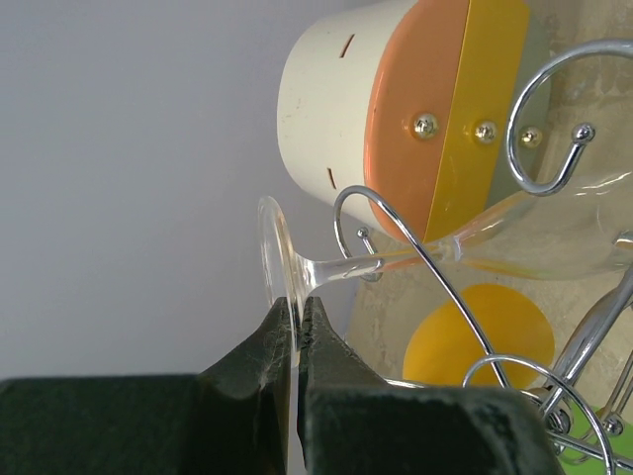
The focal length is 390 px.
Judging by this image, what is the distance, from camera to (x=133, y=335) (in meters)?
0.558

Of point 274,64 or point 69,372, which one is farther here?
point 69,372

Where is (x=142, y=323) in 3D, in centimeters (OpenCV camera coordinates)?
(-26.1, 12.0, 55.8)

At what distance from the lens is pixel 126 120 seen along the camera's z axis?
1.431 feet

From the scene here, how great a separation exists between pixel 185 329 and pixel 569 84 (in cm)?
59.7

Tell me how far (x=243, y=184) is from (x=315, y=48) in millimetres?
230

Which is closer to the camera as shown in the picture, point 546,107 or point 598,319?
point 598,319

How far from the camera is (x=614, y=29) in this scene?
36.6 centimetres

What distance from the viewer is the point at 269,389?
0.067 metres

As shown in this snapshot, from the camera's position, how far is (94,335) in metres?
0.527

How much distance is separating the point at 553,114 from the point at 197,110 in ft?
1.347

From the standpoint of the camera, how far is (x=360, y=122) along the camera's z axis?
0.992 feet

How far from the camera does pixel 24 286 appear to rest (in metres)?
0.455

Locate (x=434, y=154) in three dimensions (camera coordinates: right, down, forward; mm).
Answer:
(97, -74, 330)

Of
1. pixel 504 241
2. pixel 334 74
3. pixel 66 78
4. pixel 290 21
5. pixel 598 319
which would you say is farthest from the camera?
pixel 290 21

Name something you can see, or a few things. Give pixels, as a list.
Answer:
- clear wine glass (341,268)
- silver wine glass rack (433,263)

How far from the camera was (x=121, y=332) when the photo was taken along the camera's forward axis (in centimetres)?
54.7

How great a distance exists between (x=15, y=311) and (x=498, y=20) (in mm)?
604
